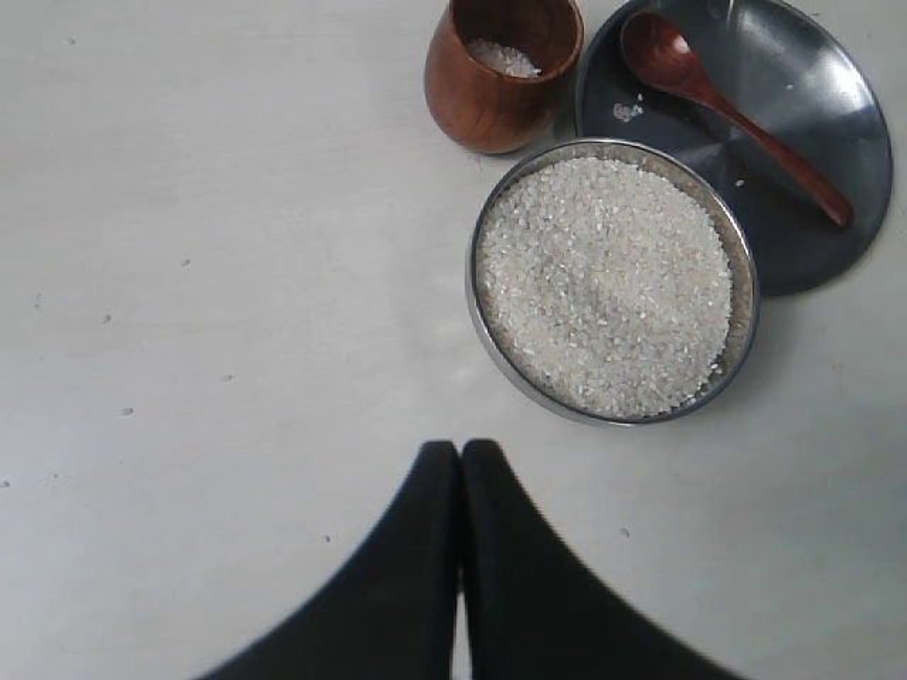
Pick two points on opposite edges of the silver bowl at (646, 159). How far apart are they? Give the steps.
Physical size ≈ 13.8 cm
Opposite edges: (468, 281), (757, 281)
Size in pixels = 757 − 468 = 289 px
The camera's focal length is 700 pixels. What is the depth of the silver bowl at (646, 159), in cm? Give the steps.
Depth = focal length × physical size / size in pixels = 700 × 13.8 / 289 = 33.4 cm
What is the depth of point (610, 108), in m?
0.41
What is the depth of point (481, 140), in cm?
36.8
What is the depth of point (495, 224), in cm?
32.0
